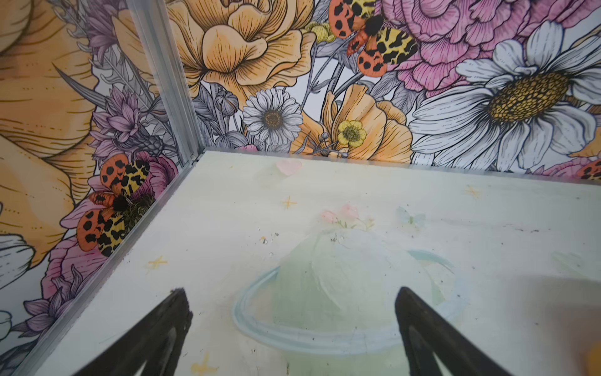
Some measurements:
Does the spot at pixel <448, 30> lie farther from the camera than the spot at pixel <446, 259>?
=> Yes.
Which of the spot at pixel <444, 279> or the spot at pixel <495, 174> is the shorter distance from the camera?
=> spot at pixel <444, 279>
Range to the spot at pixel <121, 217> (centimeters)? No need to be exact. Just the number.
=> 35
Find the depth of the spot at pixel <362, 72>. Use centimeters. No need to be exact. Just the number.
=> 38
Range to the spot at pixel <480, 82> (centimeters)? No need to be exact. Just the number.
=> 36
